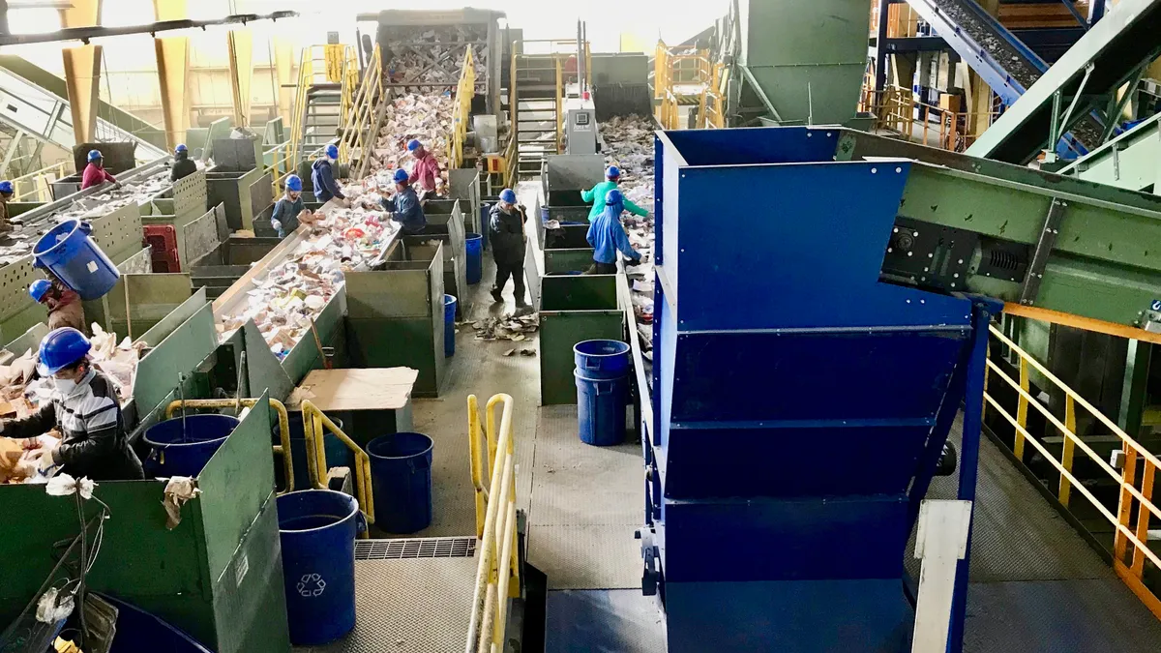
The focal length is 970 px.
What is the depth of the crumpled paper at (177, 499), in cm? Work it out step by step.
Edges: (195, 481), (166, 526)
Actual size ≈ 20.7 cm
Size in pixels = √((195 - 166)² + (526 - 481)²) = 54 px
Depth = focal length · actual size / size in pixels = 970 · 20.7 / 54 = 371.8 cm
